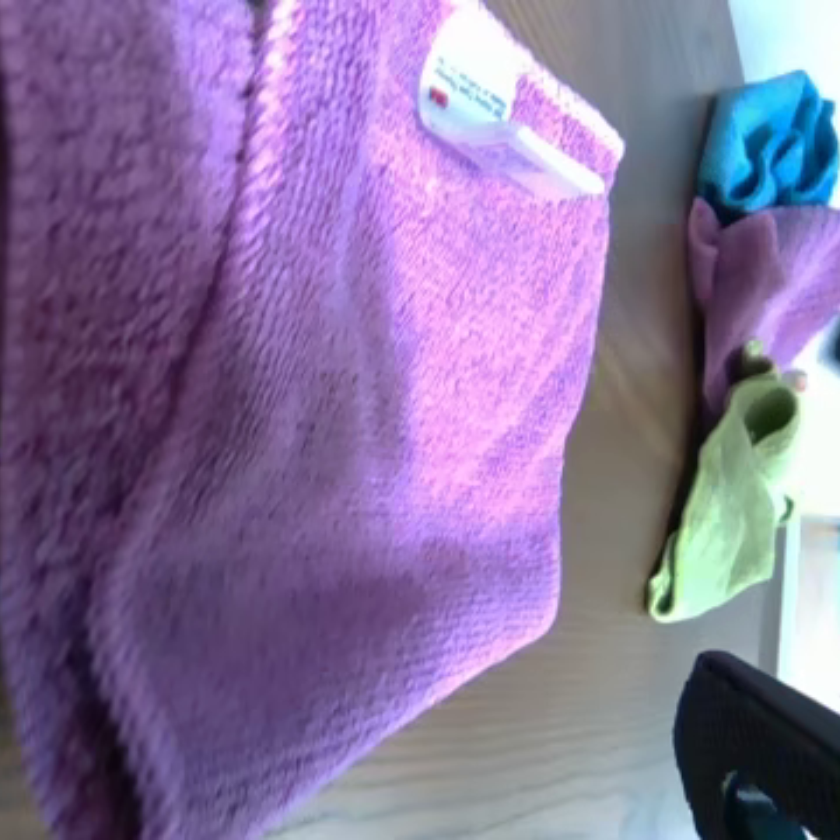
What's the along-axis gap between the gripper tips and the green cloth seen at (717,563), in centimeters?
30.4 cm
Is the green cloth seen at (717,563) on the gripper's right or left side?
right
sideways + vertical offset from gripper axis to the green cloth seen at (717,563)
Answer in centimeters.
23.9 cm to the right / 20.7 cm down
